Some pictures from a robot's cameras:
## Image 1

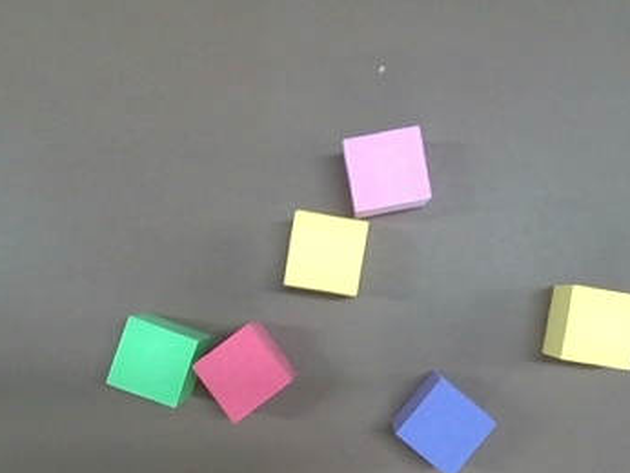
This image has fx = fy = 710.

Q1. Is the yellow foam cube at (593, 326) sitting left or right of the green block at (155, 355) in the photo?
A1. Right

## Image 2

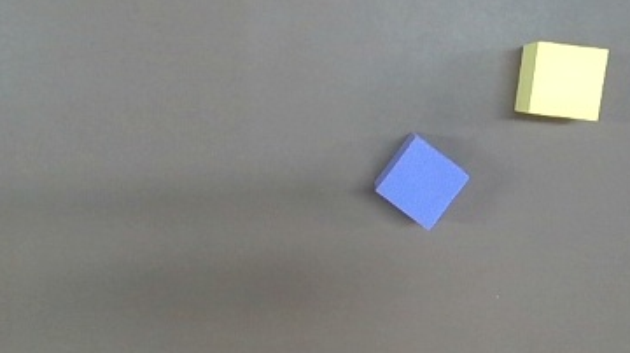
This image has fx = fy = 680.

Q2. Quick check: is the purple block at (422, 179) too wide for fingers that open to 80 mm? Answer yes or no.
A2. No

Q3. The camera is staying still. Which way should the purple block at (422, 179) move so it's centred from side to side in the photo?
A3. Left

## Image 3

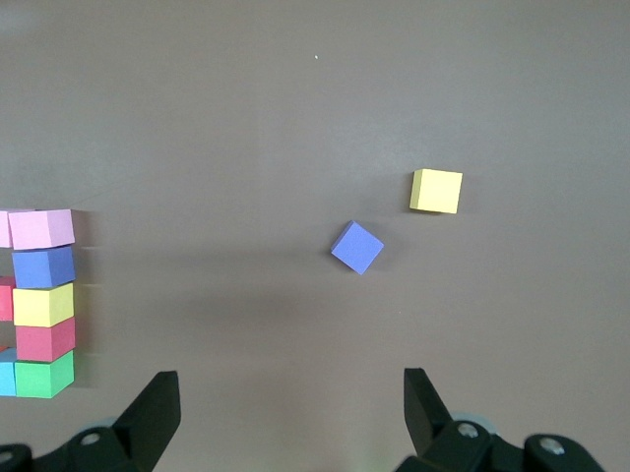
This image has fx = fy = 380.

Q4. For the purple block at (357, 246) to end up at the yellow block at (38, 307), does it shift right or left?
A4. Left

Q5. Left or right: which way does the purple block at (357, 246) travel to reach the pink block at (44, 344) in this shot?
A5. Left

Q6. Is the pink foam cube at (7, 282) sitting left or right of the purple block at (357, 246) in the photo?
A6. Left

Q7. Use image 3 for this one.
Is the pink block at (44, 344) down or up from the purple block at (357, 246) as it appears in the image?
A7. Down

